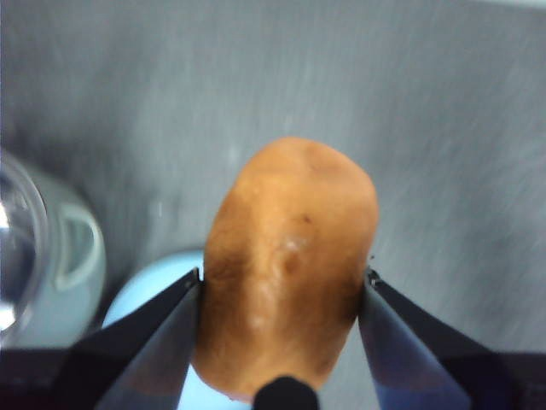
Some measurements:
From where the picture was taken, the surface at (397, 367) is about four inches away.
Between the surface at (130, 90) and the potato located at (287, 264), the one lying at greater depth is the surface at (130, 90).
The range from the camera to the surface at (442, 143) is nineteen inches.
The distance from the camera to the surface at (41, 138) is nineteen inches.
